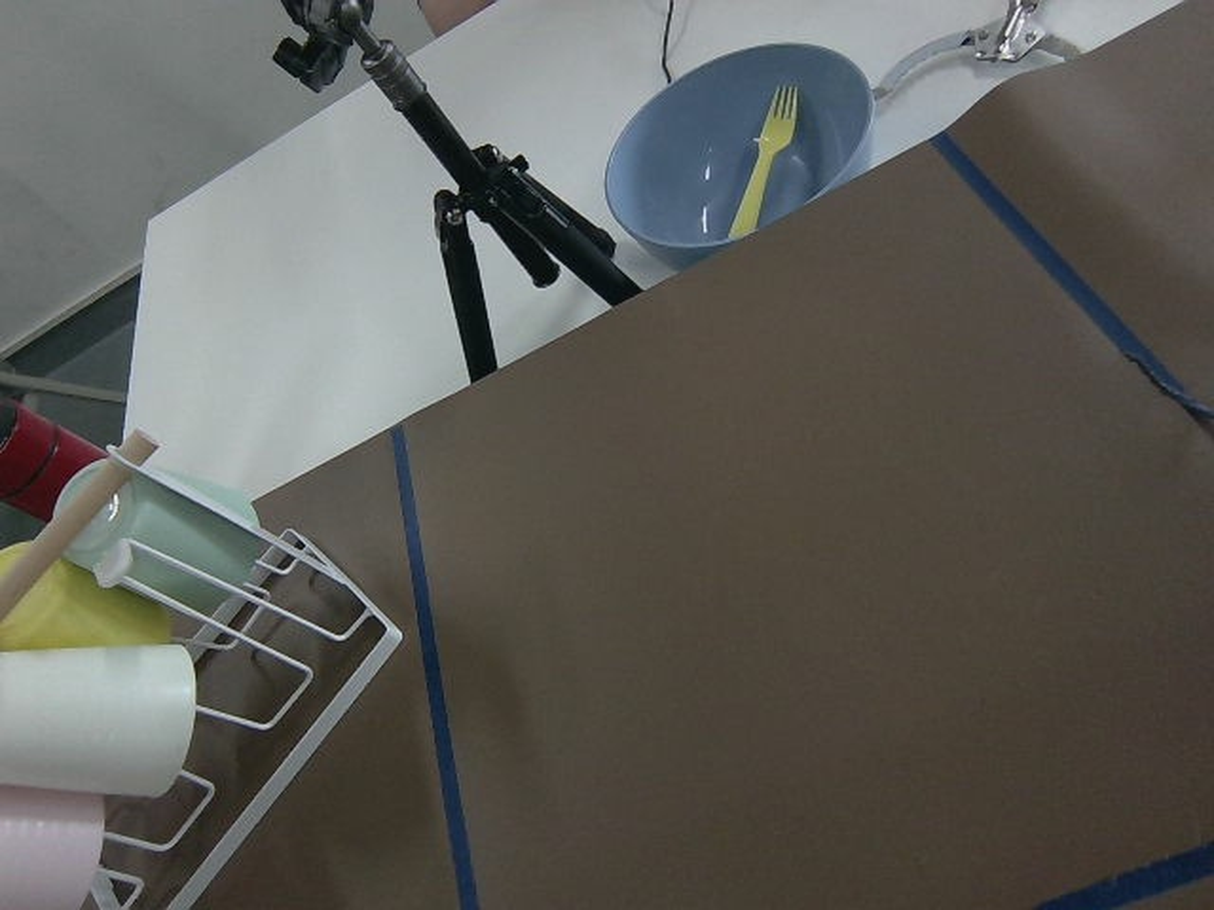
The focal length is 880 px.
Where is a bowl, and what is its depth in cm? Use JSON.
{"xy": [680, 162], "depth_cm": 68.6}
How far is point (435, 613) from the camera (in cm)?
51.7
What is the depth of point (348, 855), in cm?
46.3
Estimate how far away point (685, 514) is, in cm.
47.9
